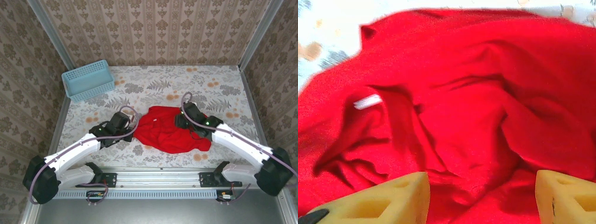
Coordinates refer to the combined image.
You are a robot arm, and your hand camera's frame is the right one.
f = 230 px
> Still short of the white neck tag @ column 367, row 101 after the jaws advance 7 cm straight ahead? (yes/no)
Yes
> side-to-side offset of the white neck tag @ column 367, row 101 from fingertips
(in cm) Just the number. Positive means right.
-10.5
